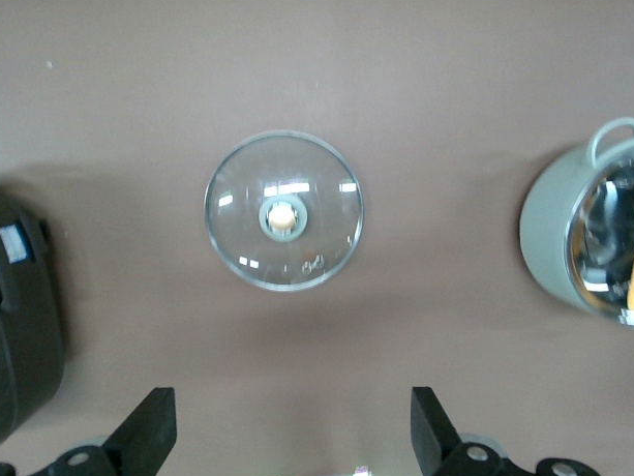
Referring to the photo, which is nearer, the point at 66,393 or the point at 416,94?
the point at 416,94

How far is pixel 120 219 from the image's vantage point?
2.009 feet

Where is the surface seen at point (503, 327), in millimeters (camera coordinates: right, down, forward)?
(303, 146, 644)

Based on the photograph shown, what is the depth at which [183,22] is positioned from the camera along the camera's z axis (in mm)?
566

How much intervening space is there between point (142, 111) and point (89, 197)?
0.15m

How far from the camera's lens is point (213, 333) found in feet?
2.11

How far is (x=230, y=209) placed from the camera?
610 mm

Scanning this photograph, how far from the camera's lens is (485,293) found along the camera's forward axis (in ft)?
2.08

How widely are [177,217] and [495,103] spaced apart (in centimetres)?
50.4

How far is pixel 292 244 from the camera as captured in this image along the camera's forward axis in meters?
0.62

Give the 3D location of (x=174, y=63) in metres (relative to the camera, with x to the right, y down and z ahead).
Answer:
(-0.204, -0.249, 0.575)

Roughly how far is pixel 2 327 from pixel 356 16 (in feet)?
2.02

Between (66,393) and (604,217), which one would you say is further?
(66,393)

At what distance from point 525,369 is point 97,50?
0.82m

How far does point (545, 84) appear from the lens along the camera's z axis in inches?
22.93

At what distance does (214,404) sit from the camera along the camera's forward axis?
664mm

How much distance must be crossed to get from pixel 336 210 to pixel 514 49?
344 millimetres

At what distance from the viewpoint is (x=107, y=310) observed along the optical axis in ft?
2.09

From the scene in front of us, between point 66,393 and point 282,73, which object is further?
point 66,393

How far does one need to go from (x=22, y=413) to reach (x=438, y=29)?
0.77 metres

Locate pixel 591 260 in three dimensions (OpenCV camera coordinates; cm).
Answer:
(39.7, 3.2, 57.3)
